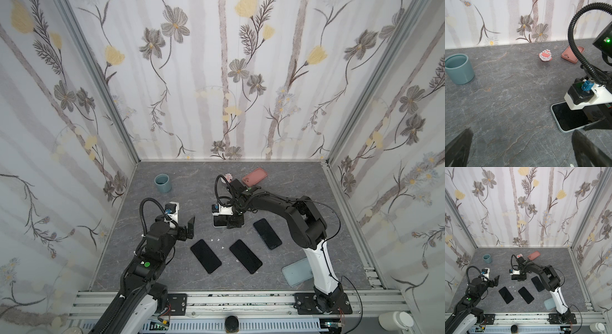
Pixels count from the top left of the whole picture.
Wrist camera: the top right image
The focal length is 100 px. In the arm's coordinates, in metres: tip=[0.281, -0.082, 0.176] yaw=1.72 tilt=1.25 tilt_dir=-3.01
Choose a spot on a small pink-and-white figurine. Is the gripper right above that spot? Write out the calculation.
Small pink-and-white figurine: pixel (545, 55)
Spot straight below the gripper: (517, 162)
Error right in the picture ≈ 0.114 m
Error up in the picture ≈ 0.329 m
Picture right, in the arm's axes = (cos(yaw), sin(yaw)) = (cos(1.72), sin(1.72)) = (-0.149, 0.989)
Picture up, in the arm's axes = (-sin(yaw), cos(yaw)) = (-0.989, -0.149)
Move = error right * picture right + error up * picture up = 0.114 * (-0.149, 0.989) + 0.329 * (-0.989, -0.149) = (-0.342, 0.064) m
Target = tip + move = (0.281, -0.082) + (-0.342, 0.064) = (-0.061, -0.018) m
Length of the move = sqrt((-0.342)^2 + 0.064^2) = 0.348 m
Lined up (within 0.02 m)? 0.348 >= 0.02, so no
